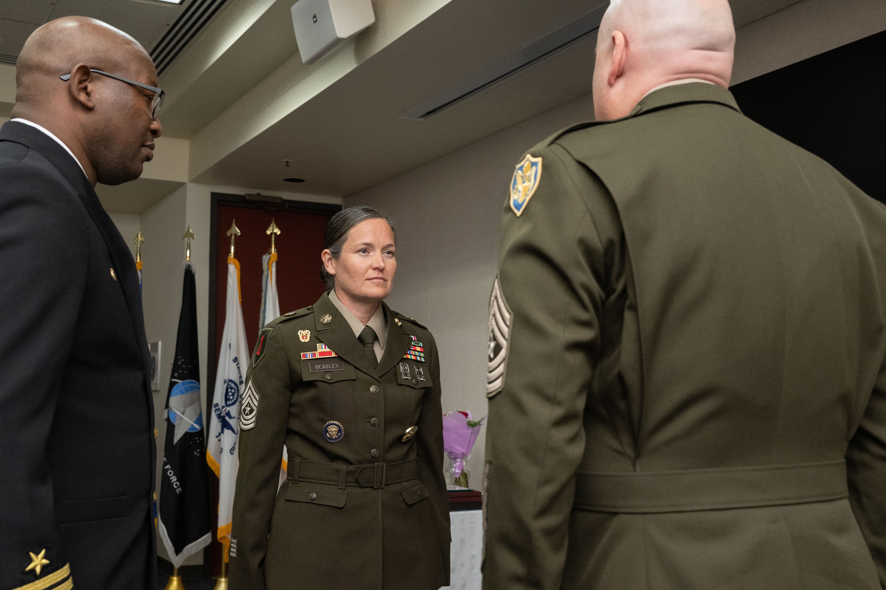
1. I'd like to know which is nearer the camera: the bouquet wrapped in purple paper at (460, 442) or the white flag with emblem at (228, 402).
the bouquet wrapped in purple paper
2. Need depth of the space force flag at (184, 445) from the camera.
I'd say 394.5 cm.
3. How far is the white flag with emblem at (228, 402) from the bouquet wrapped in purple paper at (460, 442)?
About 99.0 cm, straight-line.
